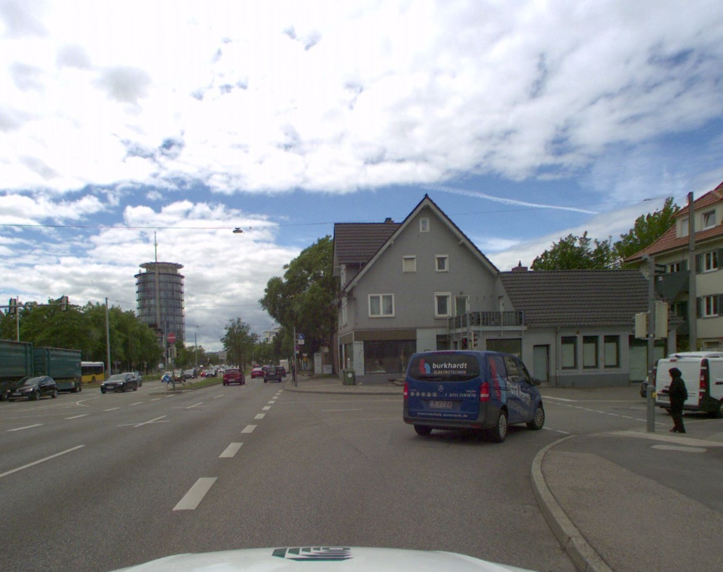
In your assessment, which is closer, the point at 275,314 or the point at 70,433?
the point at 70,433

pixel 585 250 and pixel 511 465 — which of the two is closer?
pixel 511 465

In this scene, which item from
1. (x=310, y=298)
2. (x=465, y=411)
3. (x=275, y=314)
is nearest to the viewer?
(x=465, y=411)

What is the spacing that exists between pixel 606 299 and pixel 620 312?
1.32 m

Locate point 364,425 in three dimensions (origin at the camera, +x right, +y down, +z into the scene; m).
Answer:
(0.05, 3.53, 12.03)

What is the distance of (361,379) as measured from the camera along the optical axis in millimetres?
30976

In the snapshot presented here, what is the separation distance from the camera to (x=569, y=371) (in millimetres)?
28576

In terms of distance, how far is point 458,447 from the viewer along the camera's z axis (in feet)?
29.2

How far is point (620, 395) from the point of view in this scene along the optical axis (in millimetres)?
25088

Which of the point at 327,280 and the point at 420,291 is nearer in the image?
the point at 420,291

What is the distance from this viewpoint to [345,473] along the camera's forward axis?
251 inches

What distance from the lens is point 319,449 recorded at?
8.32m

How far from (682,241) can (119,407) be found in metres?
37.0

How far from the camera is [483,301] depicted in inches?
1281

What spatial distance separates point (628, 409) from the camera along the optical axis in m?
18.4

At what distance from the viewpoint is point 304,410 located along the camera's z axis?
15880 mm

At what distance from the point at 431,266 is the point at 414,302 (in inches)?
100

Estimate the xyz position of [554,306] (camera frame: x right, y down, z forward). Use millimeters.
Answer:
(11279, 1332, 30168)

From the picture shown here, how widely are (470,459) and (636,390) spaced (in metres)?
23.2

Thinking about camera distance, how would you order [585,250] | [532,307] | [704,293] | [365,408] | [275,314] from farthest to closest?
[275,314]
[585,250]
[704,293]
[532,307]
[365,408]

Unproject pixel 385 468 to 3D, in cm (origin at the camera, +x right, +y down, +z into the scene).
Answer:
(34, 262, 677)

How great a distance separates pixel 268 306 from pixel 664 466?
1828 inches

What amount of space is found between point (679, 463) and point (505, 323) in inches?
851
